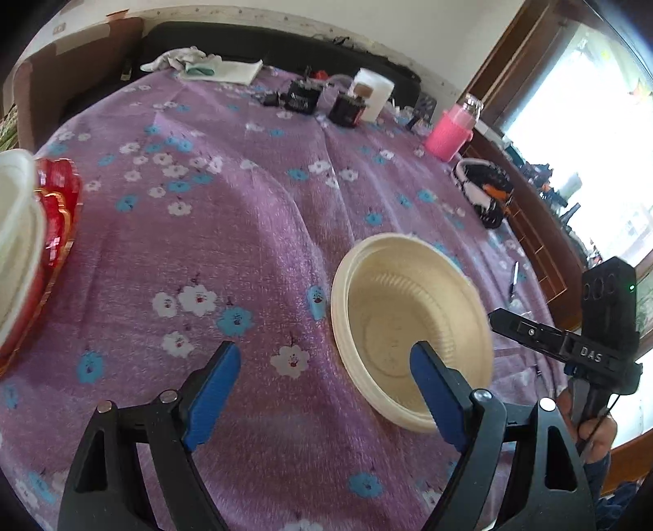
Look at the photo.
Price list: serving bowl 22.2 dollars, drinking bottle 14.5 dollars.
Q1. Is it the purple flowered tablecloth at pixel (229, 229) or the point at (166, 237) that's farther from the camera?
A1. The purple flowered tablecloth at pixel (229, 229)

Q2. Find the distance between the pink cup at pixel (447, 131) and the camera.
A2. ~0.457 m

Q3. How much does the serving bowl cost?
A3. 22.2 dollars

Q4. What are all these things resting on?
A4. A table with a purple floral cloth

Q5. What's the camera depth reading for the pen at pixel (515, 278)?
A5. ~0.350 m

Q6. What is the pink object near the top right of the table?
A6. A pink bottle or cup

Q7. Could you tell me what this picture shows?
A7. A black gripper with blue pads reaches over a table covered in a flowered purple cloth, with a cream bowl in the middle, red dishware at the left and assorted small items toward the back.

